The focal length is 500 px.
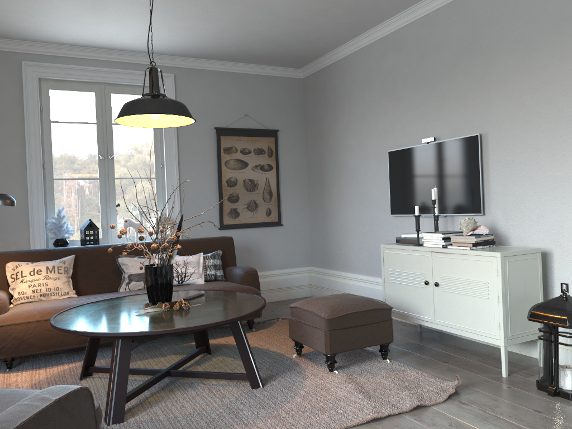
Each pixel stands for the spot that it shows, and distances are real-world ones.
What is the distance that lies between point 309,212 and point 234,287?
204 cm

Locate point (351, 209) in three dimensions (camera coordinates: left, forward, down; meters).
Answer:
(-0.69, 5.24, -0.02)

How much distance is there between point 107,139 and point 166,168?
2.12 ft

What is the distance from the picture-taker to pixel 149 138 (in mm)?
5228

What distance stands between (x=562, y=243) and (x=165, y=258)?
253 cm

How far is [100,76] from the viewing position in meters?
4.95

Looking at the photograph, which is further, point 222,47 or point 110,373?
point 222,47

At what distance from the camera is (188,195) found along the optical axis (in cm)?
537

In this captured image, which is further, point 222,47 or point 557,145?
point 222,47

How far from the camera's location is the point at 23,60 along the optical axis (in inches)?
183

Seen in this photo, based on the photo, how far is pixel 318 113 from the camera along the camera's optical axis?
5.76m

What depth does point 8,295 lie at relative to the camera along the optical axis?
154 inches

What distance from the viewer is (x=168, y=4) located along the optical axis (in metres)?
3.94

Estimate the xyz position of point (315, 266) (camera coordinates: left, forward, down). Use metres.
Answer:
(-0.36, 5.95, 0.66)

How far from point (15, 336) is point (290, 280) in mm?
3112

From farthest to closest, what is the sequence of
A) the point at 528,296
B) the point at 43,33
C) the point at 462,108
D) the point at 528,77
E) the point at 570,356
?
the point at 43,33 → the point at 462,108 → the point at 528,77 → the point at 528,296 → the point at 570,356

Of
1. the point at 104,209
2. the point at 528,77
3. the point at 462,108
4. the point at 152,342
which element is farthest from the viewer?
the point at 104,209

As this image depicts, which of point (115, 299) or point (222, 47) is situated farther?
point (222, 47)

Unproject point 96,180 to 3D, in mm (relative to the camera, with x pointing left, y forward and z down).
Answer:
(1902, 4984, -313)

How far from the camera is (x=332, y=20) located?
4.43 meters

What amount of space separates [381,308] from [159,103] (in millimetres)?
1915

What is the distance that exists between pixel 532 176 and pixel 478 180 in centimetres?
42

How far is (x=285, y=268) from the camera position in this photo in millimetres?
5891
